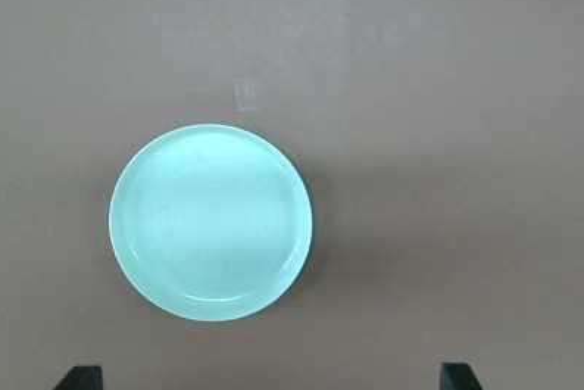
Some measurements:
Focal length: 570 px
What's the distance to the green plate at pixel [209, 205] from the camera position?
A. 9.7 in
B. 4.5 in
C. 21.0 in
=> C
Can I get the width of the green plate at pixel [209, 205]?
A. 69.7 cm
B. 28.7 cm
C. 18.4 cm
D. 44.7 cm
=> C
